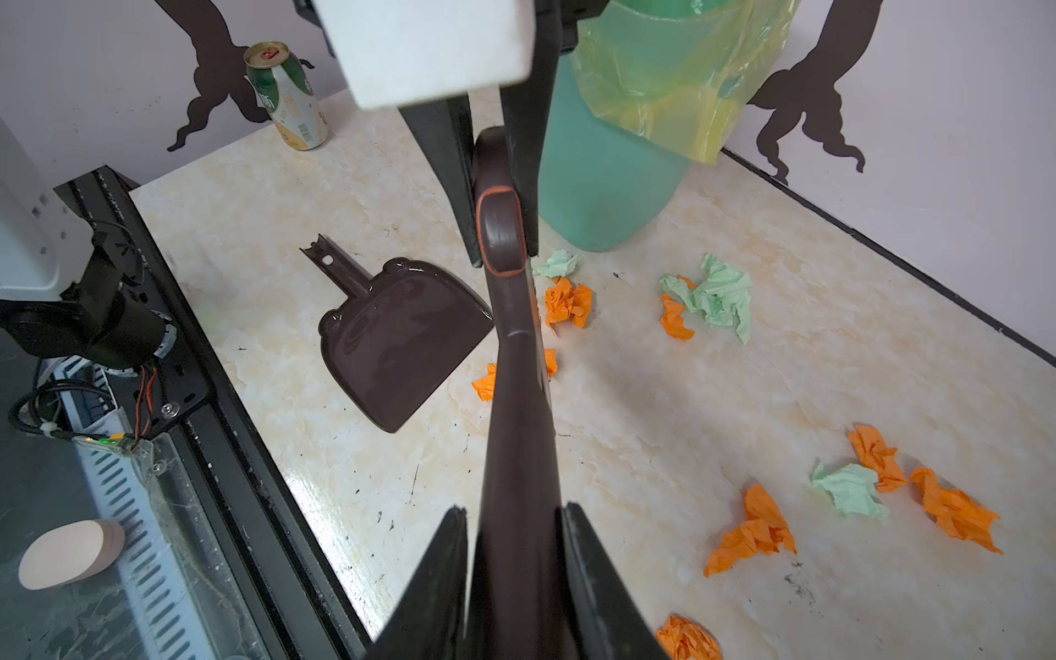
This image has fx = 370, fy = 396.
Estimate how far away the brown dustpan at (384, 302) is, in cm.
40.4
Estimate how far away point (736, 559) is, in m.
0.321
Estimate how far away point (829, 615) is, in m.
0.314
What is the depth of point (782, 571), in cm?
32.8
